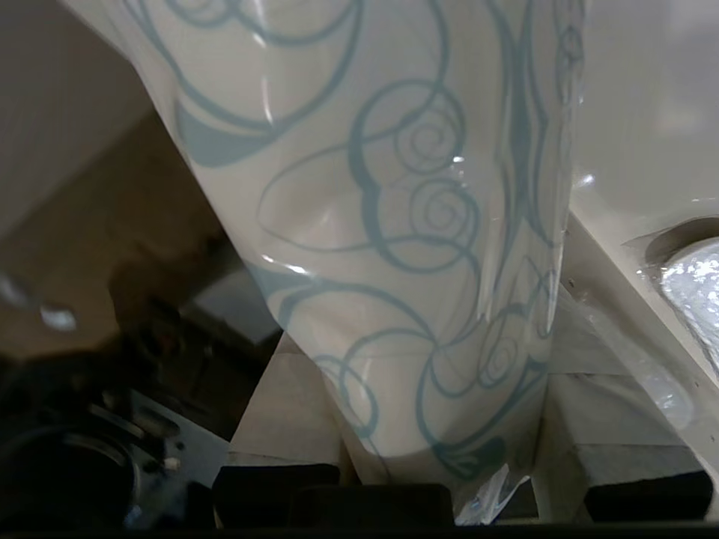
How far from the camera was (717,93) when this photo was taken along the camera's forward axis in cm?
36.5

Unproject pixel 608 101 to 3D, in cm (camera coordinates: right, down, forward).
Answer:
(20.2, -13.7, 38.7)

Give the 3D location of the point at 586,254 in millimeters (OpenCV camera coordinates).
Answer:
(230, -15, 482)

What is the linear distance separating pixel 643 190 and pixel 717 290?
0.118 meters

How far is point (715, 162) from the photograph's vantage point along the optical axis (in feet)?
1.310

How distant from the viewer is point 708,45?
346 mm

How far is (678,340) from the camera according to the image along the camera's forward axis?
537 millimetres

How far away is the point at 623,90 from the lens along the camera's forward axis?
0.379 meters

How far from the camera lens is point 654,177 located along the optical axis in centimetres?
42.0

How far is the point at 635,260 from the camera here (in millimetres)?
477

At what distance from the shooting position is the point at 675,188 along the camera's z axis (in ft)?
1.385

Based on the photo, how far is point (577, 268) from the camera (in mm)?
480

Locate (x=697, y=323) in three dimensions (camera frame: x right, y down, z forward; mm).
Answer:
(346, 55, 480)

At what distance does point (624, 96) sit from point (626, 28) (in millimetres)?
53

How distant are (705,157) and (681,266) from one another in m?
0.098
